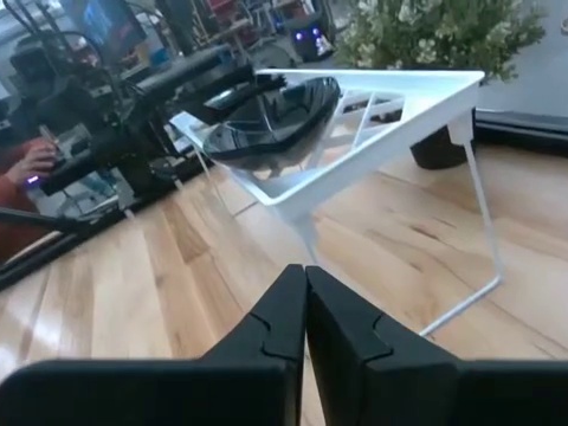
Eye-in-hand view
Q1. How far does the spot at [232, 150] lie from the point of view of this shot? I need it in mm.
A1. 220 millimetres

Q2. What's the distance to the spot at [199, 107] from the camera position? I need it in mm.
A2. 331 millimetres

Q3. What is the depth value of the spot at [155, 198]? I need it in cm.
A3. 63.8 centimetres

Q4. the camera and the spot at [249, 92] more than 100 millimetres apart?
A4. yes

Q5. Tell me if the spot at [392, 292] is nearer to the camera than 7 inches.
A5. no

